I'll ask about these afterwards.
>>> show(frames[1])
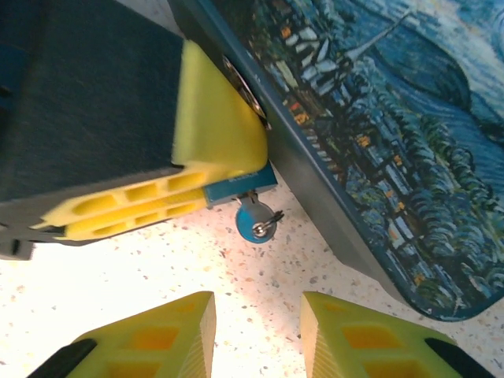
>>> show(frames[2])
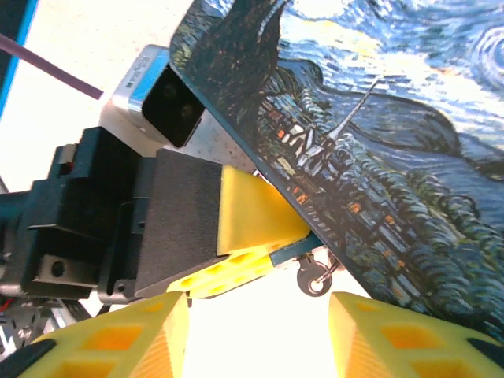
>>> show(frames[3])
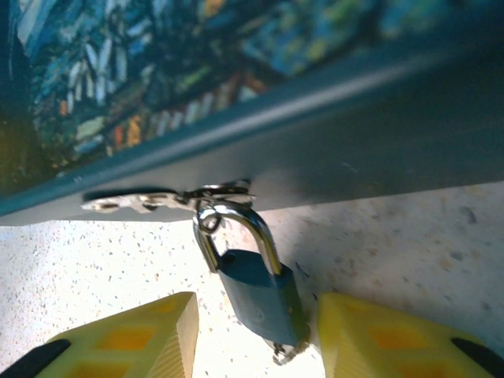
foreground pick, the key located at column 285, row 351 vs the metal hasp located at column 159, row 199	metal hasp
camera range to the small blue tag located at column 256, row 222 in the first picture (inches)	4.1
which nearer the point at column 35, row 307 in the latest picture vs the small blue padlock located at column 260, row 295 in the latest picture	small blue padlock located at column 260, row 295 in the latest picture
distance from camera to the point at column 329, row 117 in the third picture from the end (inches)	3.2
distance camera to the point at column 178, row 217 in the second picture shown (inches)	4.6
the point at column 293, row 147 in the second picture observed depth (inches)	4.1
